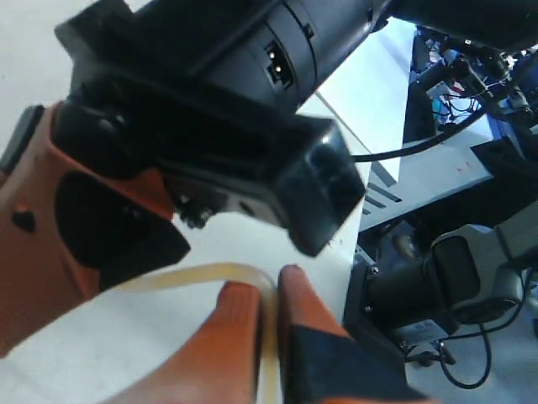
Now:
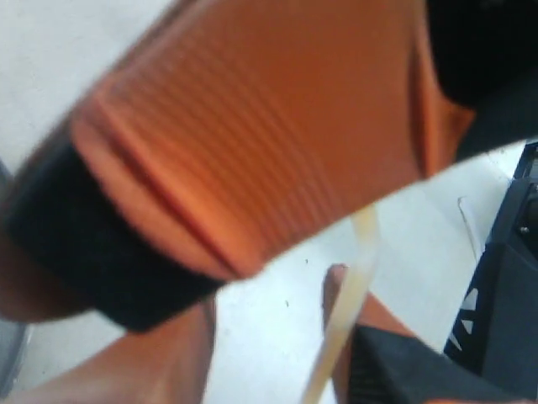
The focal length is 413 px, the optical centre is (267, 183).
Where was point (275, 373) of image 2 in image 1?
out of view
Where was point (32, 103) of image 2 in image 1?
out of view
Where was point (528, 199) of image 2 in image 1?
[366, 280]
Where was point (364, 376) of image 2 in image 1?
on the gripper
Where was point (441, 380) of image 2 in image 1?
on the gripper
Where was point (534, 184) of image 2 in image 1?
[368, 266]
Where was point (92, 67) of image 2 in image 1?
out of view
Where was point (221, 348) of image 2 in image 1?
out of view
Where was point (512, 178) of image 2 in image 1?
[351, 264]
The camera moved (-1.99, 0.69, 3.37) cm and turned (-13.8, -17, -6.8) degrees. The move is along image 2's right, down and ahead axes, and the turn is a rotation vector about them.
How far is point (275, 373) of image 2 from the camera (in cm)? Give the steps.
Match in image 1: out of view, so can't triangulate
Depth ~ 31.5 cm
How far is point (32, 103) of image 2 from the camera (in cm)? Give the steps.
Match in image 1: out of view, so can't triangulate
Depth ~ 27.8 cm
